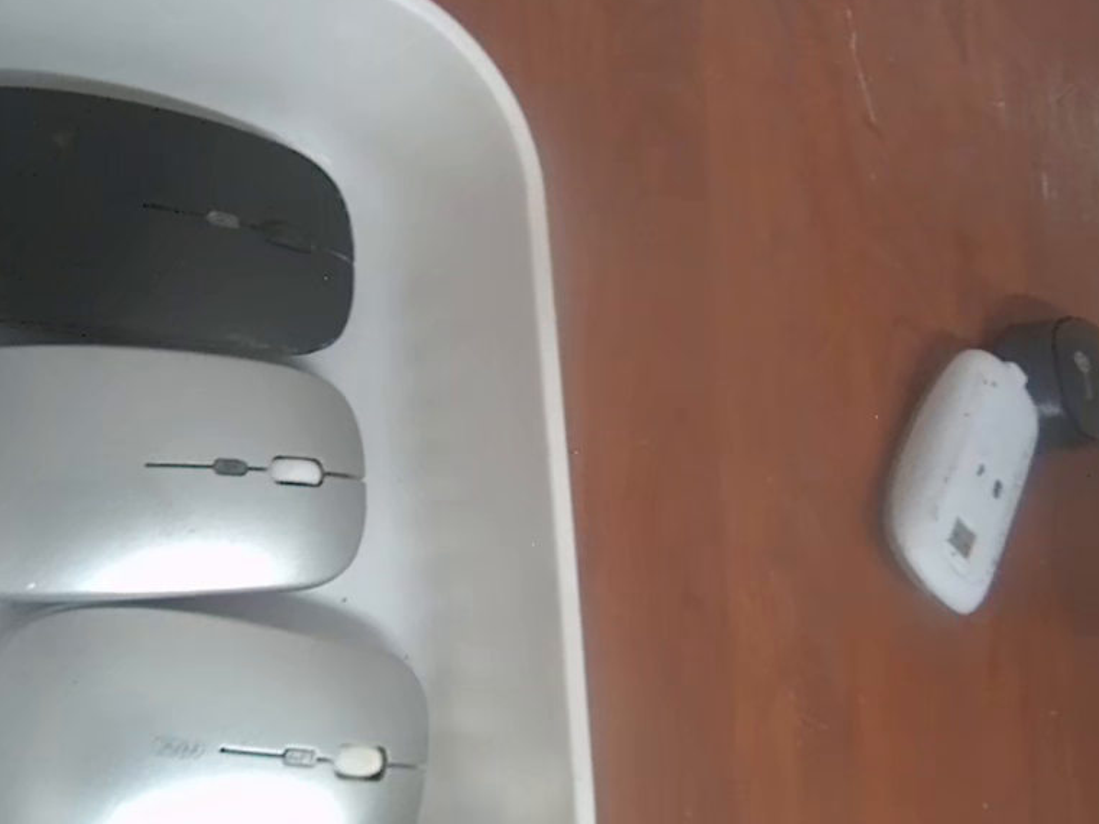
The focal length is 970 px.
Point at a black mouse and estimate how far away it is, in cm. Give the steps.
Location: (100, 219)
Endpoints: (110, 340), (144, 104)
Apparent size = √((144 − 110)² + (340 − 104)²) = 238 px
Real size ≈ 5.7 cm
Distance from the camera = focal length × real size / apparent size = 970 × 5.7 / 238 = 23.2 cm
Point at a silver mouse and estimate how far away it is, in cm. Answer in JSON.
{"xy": [177, 748], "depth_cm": 21.9}
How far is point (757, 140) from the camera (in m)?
0.401
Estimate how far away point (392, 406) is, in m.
0.286
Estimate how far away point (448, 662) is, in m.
0.270
